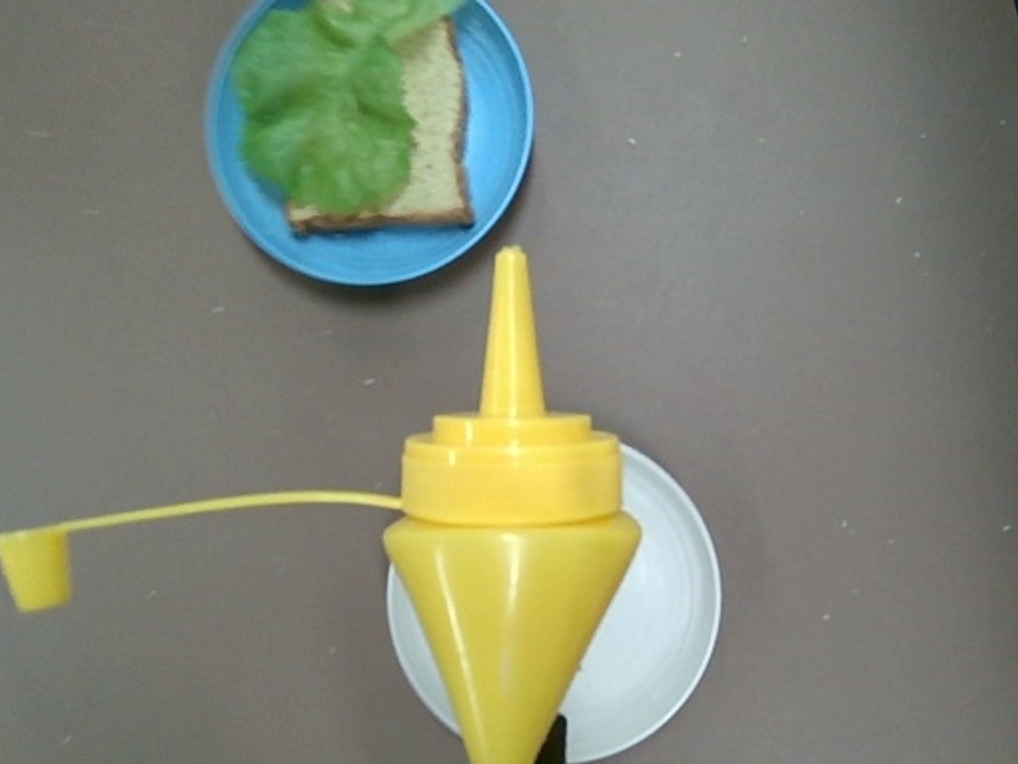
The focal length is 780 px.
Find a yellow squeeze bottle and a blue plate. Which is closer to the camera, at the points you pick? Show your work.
Yellow squeeze bottle: at (509, 549), depth ≈ 12.0 cm
Blue plate: at (378, 258), depth ≈ 47.7 cm
Comparison: 12.0 < 47.7
Closer to the camera: yellow squeeze bottle
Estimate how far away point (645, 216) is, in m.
0.48
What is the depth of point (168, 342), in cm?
49.3
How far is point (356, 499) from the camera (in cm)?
48.6
